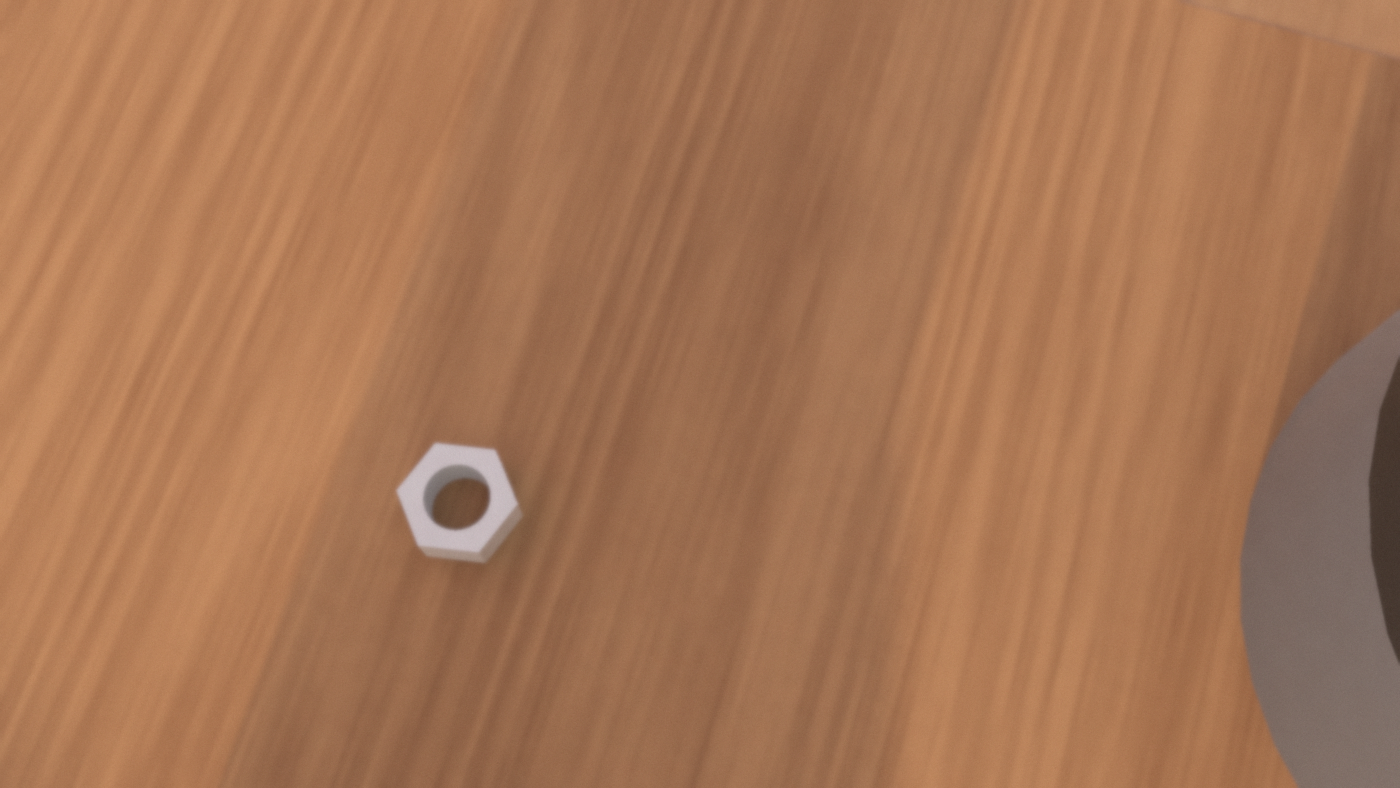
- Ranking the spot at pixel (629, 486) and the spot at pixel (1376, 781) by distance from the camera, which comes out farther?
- the spot at pixel (629, 486)
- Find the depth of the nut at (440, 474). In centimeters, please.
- 19.6 cm
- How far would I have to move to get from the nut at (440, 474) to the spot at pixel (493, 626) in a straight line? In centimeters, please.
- 2.0 cm
